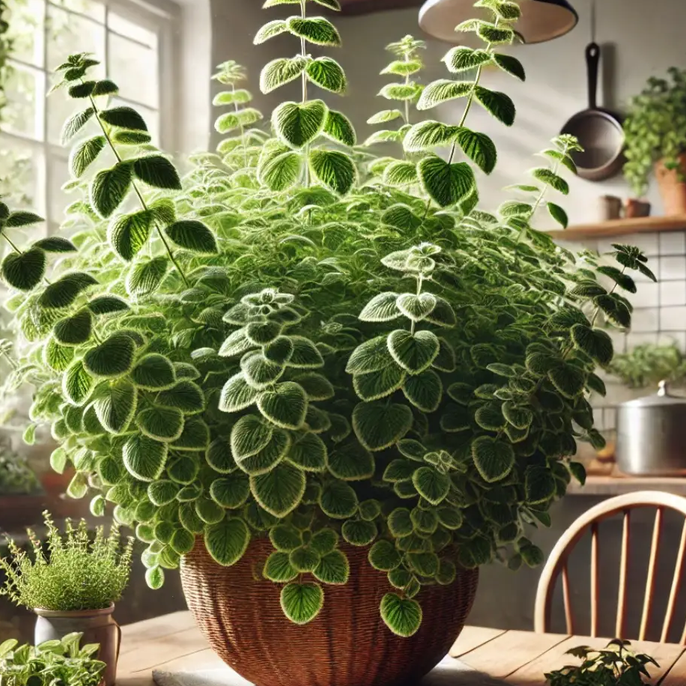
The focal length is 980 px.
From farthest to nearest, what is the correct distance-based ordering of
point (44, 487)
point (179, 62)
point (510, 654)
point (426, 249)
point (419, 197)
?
point (179, 62) → point (44, 487) → point (510, 654) → point (419, 197) → point (426, 249)

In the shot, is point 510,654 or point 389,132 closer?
point 389,132

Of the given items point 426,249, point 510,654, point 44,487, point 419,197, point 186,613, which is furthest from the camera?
point 44,487

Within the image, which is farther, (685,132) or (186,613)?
(685,132)

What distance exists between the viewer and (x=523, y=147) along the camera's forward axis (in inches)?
142

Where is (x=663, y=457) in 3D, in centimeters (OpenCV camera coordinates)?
(94, 34, 291)

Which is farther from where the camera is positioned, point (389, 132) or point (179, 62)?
point (179, 62)

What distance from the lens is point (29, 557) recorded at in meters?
2.12

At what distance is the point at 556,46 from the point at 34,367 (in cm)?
297

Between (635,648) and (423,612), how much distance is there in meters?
0.57

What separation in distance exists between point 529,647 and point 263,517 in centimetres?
64

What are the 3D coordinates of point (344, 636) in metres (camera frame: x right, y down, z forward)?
(0.00, 0.27, 0.91)

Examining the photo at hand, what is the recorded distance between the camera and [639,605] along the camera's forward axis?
3.29 m

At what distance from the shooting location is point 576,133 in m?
3.54

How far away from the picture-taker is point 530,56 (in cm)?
360

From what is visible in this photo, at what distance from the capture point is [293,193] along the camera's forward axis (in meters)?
1.00

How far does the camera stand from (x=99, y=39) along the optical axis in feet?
8.77

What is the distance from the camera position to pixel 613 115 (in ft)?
11.3

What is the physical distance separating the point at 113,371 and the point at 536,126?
3.02 meters

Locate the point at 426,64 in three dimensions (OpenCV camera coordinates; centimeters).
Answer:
(32, -106, 376)

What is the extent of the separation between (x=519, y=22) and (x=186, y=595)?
5.01ft

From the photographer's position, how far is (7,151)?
2295 mm

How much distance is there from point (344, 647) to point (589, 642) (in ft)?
2.12
